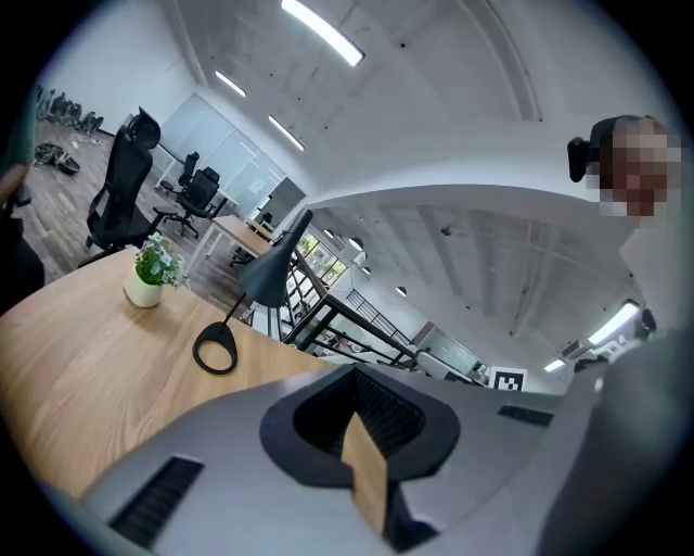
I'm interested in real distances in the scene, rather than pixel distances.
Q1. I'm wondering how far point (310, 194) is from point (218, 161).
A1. Around 2.95 metres

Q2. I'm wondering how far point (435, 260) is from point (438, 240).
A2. Around 0.86 metres

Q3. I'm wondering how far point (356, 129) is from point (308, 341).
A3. Around 3.90 metres

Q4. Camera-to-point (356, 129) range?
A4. Around 2.69 metres

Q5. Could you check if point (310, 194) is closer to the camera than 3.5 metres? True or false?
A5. False

